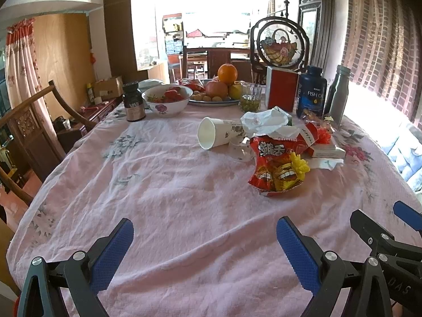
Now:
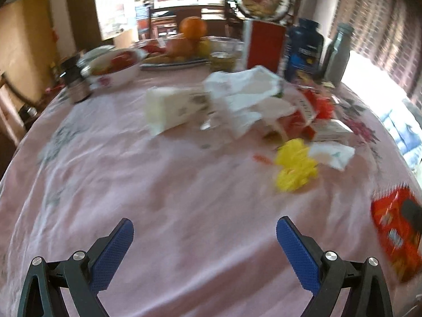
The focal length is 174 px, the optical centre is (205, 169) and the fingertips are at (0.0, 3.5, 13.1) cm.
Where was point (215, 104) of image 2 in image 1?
[248, 132]
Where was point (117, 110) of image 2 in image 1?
[172, 131]
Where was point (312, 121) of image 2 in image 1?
[312, 144]
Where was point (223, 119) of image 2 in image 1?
[253, 141]
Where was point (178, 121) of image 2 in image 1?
[223, 141]
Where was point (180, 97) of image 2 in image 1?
[225, 125]
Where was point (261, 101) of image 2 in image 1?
[276, 129]
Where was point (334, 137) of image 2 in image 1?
[329, 154]
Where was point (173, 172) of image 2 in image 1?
[219, 171]
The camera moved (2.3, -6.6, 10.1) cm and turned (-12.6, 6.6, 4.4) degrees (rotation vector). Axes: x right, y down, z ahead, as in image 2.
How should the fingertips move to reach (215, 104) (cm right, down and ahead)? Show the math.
Same point in image 1: (248, 132)
Lens distortion: small
Without the rotation = (248, 132) rotated by (12.6, -6.6, -4.4) degrees = (225, 88)
Disparity in y = 88 - 104 = -16 px
Pixels from centre = 88 - 169 = -81 px
Depth = (focal length × move down - pixels from centre × move ahead) / disparity = (174 × (-6.6) - (-81) × 10.1) / (-16) = (-1148.4 - (-818.1)) / (-16) = -330.3 / (-16) = 20.6 cm
Right of the camera ≈ 1.3 cm
Down from the camera ≈ -8.1 cm
From the fingertips = (right, down, depth) - fingertips = (1.3, -8.1, 20.6) - (0.0, 3.5, 13.1) = (1.3, -11.6, 7.5) cm
Is that point where the fingertips would close? no
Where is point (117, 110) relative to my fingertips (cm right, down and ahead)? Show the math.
Same point in image 1: (172, 131)
Lens distortion: too large to triangulate
Estimated depth ≈ 27.0 cm
Right of the camera ≈ -15.8 cm
Down from the camera ≈ -10.5 cm
From the fingertips = (right, down, depth) - fingertips = (-15.8, -10.5, 27.0) - (0.0, 3.5, 13.1) = (-15.8, -14.0, 13.9) cm
Is that point where the fingertips would close? no
